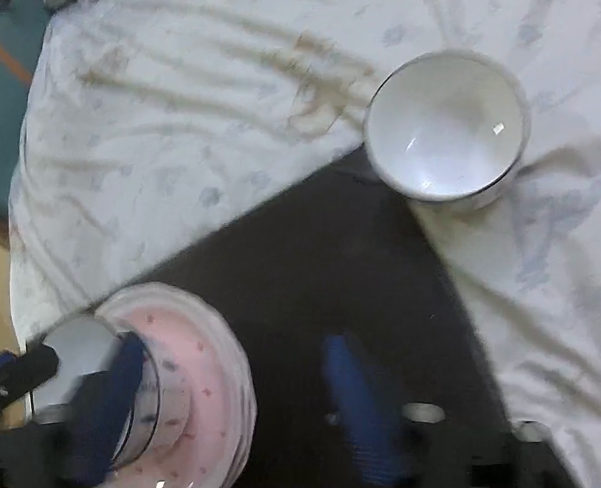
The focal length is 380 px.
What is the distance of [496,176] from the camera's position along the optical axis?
19.7cm

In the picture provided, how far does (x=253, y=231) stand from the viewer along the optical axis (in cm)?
33.0

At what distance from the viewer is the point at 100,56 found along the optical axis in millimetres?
574

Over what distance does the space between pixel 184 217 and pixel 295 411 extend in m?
0.216

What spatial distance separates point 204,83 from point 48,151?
31.1 cm

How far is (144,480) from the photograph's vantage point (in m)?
0.257

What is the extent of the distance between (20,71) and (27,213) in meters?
0.474

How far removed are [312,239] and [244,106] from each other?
0.173 metres

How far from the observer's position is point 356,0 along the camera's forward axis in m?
0.353

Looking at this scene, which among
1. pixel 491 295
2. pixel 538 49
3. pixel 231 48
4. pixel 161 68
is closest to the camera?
pixel 491 295

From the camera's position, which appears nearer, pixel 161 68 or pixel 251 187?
pixel 251 187

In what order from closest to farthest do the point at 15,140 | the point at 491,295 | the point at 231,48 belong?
the point at 491,295, the point at 231,48, the point at 15,140

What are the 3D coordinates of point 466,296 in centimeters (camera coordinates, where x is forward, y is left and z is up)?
(24.3, -11.3, -3.5)

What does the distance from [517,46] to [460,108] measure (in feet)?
0.300

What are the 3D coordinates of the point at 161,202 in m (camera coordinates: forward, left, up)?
(0.389, 0.148, 0.044)

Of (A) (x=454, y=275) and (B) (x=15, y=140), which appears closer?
(A) (x=454, y=275)

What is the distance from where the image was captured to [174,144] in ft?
1.347

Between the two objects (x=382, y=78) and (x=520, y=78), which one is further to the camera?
(x=382, y=78)

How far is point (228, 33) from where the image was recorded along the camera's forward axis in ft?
1.397

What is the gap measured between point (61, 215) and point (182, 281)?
258 mm

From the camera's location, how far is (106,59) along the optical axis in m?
0.550

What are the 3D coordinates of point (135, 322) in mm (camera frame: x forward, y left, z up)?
(308, 142, -69)

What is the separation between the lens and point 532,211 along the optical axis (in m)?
0.226
